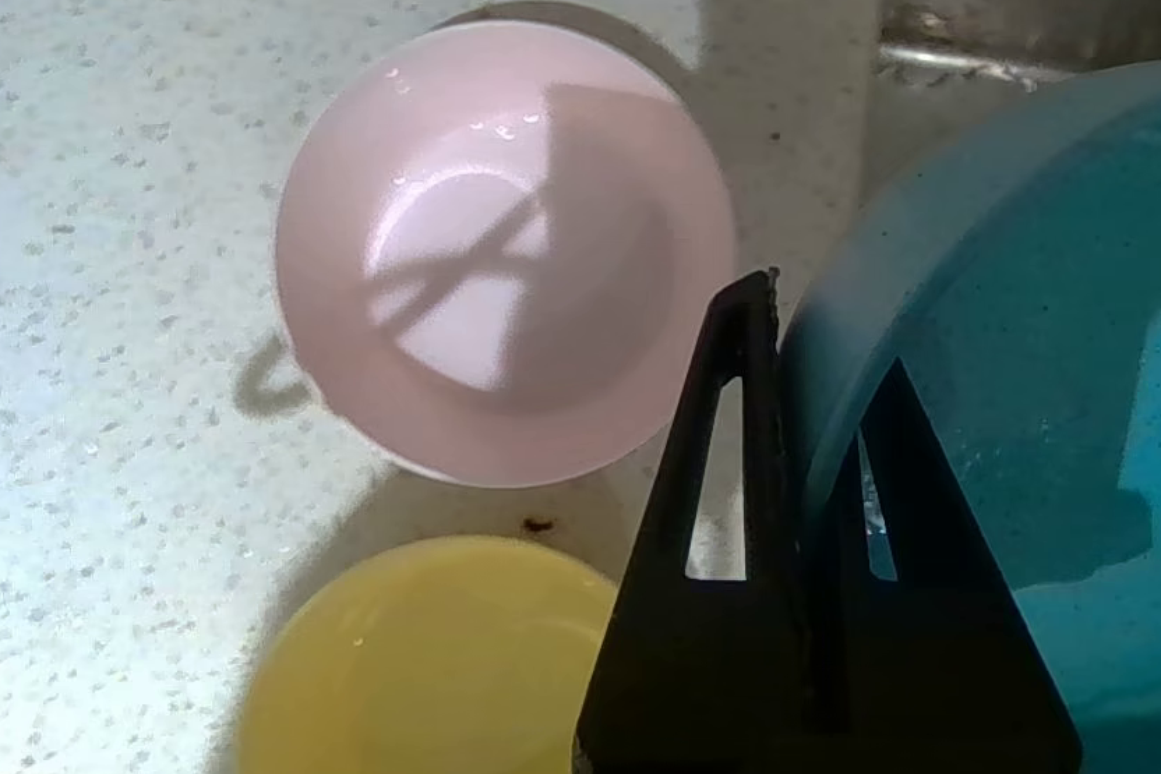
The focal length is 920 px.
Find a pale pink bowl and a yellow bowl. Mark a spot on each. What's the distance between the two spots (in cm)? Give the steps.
Pale pink bowl: pixel (507, 219), depth ~ 26.3 cm
Yellow bowl: pixel (415, 696), depth ~ 27.6 cm
Gap in the image plane ~ 14.7 cm
Depth gap = 27.6 - 26.3 = 1.3 cm
Distance = sqrt(gap in the image plane**2 + depth gap**2) = sqrt(14.7**2 + 1.3**2) = 14.8 cm
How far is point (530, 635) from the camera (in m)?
0.280
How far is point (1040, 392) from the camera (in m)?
0.148
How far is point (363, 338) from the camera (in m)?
0.250
